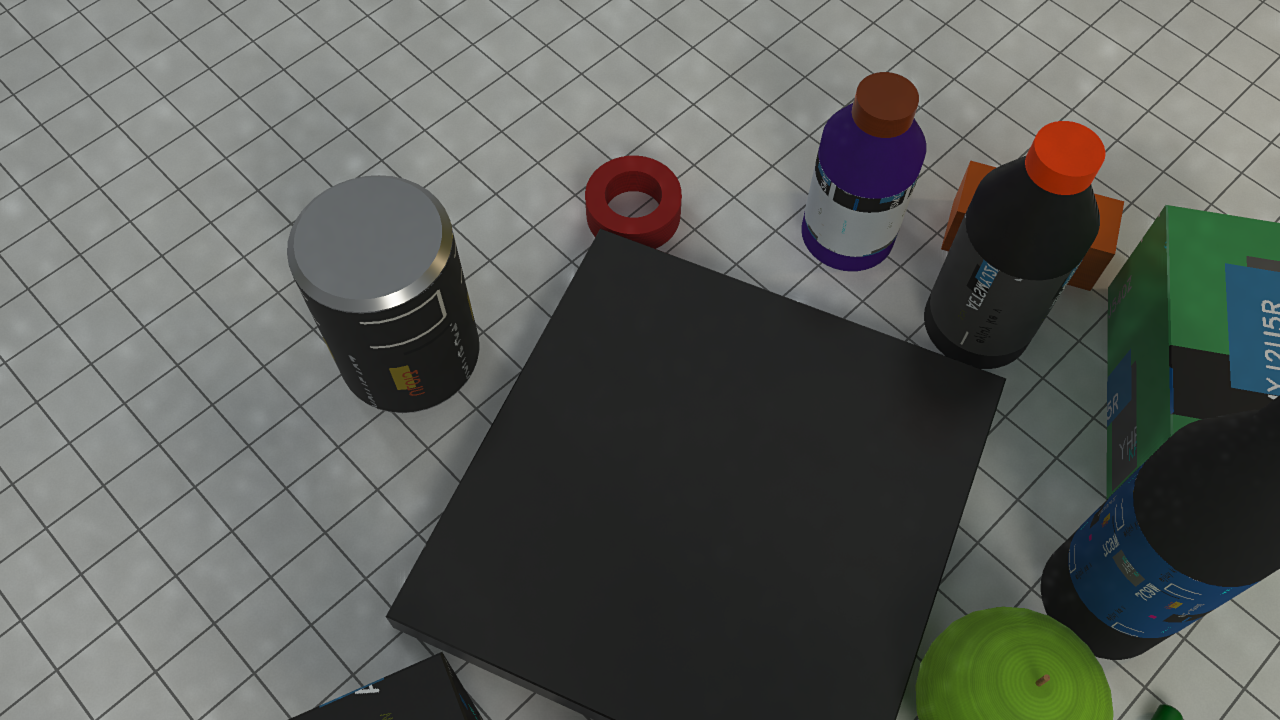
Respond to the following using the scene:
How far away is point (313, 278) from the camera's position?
19.60 inches

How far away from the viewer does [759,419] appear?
1.855 ft

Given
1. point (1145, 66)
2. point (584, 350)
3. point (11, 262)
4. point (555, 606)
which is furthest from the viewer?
point (1145, 66)

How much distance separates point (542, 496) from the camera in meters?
0.546

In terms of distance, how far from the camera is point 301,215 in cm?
51.5

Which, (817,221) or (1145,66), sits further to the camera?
(1145,66)

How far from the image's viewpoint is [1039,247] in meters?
0.508

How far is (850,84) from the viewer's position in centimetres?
69.5

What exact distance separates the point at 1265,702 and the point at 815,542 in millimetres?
217

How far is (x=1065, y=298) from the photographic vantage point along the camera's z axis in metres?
0.624

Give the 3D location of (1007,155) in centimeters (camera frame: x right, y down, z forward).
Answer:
(21.6, -12.0, 67.0)

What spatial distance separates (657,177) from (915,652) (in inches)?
11.38

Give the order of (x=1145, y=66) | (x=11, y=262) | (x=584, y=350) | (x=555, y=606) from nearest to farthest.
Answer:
(x=555, y=606)
(x=584, y=350)
(x=11, y=262)
(x=1145, y=66)

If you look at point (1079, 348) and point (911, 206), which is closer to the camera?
point (1079, 348)

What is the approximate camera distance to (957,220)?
61.2cm

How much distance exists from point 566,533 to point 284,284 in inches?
8.71

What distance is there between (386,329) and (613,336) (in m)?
0.127

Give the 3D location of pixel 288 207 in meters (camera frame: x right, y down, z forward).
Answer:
(-0.201, -0.087, 0.650)

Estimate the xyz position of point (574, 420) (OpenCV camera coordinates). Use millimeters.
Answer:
(-33, 30, 565)

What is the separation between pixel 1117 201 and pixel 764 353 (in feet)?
0.690

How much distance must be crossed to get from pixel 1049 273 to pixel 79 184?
53.2 centimetres

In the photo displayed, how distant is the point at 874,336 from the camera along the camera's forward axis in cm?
58.8
